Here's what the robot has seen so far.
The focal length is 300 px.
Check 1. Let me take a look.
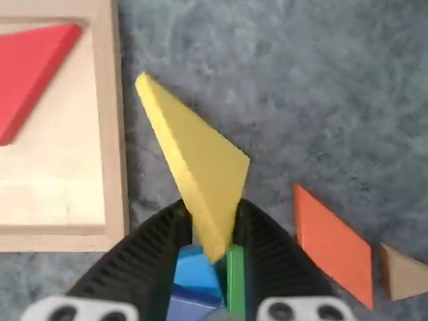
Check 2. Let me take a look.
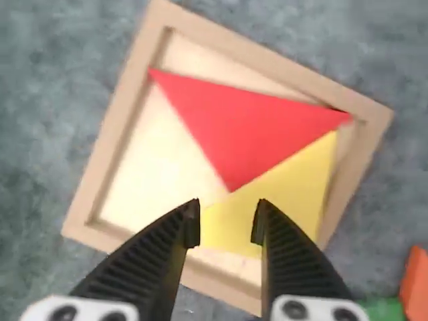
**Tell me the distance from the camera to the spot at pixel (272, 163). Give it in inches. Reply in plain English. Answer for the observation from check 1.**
The spot at pixel (272, 163) sits 6.1 in from the camera.

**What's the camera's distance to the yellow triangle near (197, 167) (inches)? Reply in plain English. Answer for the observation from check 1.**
The scene depth at the yellow triangle near (197, 167) is 4.9 in.

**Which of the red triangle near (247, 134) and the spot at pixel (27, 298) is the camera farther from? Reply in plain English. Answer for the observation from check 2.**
Of the red triangle near (247, 134) and the spot at pixel (27, 298), the camera is farther from the spot at pixel (27, 298).

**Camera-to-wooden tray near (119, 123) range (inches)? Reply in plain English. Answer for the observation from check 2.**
From where the picture was taken, the wooden tray near (119, 123) is about 5.6 in away.

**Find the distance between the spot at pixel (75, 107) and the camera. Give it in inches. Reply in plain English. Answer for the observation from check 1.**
The spot at pixel (75, 107) has a depth from the camera of 6.0 in.

